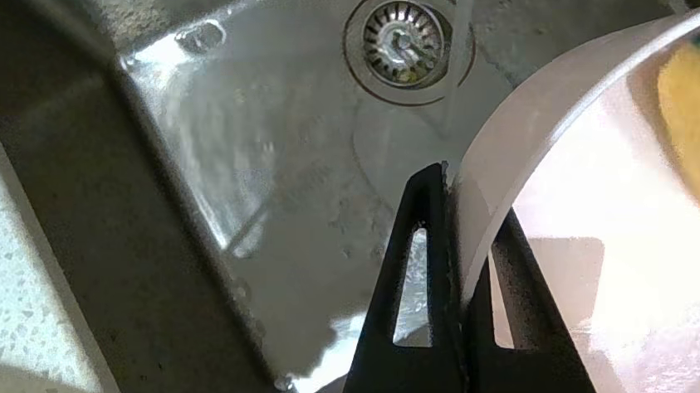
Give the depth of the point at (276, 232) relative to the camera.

Relative to the camera, the point at (276, 232) sits at a depth of 45.7 cm.

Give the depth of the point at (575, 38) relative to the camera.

Relative to the camera, the point at (575, 38) sits at a depth of 46.9 cm.

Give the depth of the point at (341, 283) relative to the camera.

Relative to the camera, the point at (341, 283) sits at a depth of 44.2 cm.

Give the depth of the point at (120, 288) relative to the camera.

Relative to the camera, the point at (120, 288) sits at a depth of 28.5 cm.

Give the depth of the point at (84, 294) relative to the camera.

Relative to the camera, the point at (84, 294) sits at a depth of 24.7 cm.

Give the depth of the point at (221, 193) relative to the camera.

Relative to the camera, the point at (221, 193) sits at a depth of 46.9 cm.

